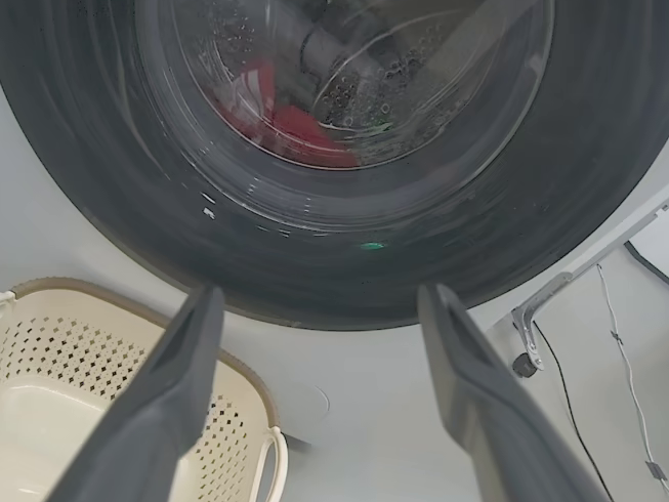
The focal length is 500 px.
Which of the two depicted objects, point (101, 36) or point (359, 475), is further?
point (359, 475)

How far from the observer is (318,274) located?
16.19 inches

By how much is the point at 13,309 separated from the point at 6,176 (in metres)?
0.12

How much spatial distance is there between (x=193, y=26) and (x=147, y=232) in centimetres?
16.0

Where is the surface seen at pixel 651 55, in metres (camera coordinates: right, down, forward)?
(0.199, -0.123, 0.315)

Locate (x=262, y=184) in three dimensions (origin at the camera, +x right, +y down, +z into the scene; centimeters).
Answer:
(-5.6, -5.2, 39.2)

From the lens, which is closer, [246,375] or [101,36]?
[101,36]

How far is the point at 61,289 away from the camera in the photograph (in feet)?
1.41

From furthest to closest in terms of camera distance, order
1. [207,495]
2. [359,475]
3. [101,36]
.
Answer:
[359,475], [207,495], [101,36]

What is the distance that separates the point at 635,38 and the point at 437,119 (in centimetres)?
14.4

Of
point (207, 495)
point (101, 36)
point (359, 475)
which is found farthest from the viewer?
point (359, 475)

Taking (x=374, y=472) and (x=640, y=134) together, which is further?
(x=374, y=472)

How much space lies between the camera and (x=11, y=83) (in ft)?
1.05

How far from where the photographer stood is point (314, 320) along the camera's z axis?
424mm

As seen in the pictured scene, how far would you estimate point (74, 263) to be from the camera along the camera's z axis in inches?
17.08

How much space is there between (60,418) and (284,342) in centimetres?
22.8

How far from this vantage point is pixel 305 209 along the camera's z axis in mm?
406

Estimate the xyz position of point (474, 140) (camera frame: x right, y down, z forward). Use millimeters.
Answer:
(111, -87, 398)

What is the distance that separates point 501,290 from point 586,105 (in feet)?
0.49

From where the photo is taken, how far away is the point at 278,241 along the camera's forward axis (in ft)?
1.32

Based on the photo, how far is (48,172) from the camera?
1.161 ft

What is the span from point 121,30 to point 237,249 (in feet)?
0.58

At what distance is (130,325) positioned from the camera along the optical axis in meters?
0.46
